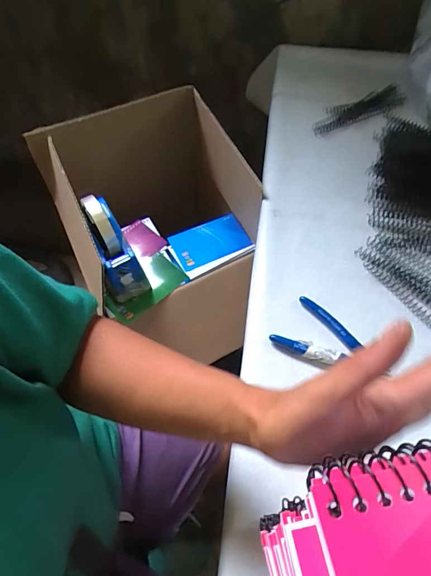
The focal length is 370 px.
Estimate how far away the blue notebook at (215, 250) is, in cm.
65.2
